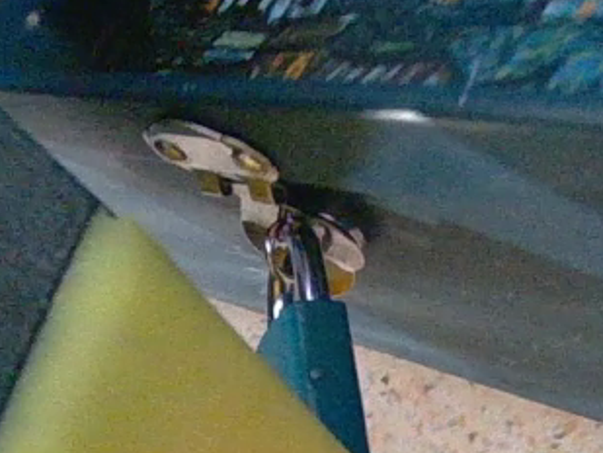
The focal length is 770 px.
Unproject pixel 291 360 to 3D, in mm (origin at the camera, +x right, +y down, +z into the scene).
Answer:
(-1, 16, 91)

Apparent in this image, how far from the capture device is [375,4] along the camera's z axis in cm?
10.1

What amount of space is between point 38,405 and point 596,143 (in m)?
0.057

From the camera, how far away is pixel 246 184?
11.4 centimetres

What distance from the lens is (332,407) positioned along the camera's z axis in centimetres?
8.8

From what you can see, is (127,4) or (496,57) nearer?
(496,57)

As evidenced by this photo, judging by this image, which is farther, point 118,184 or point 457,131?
point 118,184

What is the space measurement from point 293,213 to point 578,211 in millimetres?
43

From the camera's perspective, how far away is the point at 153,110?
4.58 inches

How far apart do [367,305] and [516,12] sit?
66mm

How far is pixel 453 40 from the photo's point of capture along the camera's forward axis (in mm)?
89

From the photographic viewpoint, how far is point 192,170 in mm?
122

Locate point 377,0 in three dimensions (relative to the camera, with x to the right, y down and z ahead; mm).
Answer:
(10, -28, 101)

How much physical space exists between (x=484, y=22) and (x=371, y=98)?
15mm

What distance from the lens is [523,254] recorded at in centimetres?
9.7

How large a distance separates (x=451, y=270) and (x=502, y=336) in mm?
19

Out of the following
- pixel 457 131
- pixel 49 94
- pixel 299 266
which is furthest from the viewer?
pixel 49 94

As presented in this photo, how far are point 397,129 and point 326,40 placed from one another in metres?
0.019

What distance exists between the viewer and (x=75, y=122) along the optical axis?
134 mm

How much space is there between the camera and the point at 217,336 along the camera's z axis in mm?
49

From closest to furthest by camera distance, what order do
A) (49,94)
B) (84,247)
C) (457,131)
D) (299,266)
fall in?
1. (84,247)
2. (457,131)
3. (299,266)
4. (49,94)

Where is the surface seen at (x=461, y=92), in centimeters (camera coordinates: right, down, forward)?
(1.7, -1.4, 8.3)

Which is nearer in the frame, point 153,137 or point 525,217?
point 525,217
